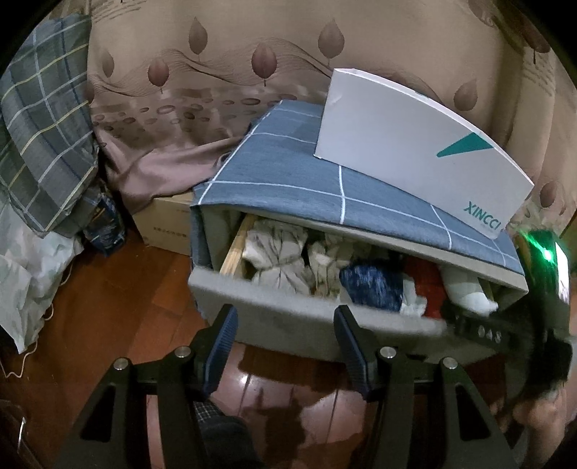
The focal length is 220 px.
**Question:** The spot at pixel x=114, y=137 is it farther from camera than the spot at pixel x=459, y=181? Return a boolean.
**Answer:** True

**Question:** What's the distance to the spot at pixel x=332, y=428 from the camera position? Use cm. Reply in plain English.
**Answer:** I'd estimate 41.7 centimeters.

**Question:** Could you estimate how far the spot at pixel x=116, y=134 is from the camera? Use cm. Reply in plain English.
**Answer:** Approximately 46.0 centimeters.

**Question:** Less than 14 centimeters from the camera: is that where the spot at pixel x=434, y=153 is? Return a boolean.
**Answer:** False

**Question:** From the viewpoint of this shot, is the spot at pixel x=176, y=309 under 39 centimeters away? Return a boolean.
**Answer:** False

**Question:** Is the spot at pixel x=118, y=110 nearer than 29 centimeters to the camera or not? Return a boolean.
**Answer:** False

